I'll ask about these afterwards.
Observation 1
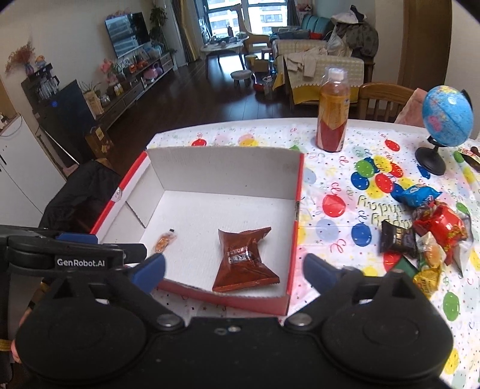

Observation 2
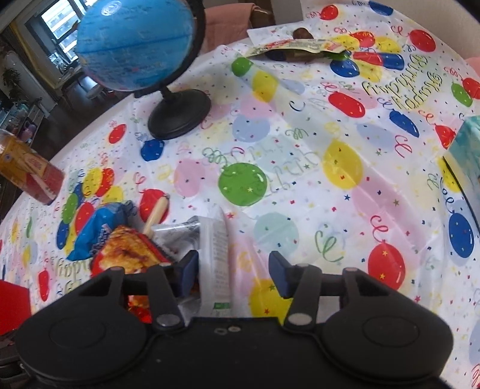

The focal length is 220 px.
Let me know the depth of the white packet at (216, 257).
141 millimeters
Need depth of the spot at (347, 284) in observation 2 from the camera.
75 millimeters
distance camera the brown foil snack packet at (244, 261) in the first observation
279 millimeters
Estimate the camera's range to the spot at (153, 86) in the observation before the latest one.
3299 millimeters
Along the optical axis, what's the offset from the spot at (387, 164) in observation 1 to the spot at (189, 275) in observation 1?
-83 millimeters
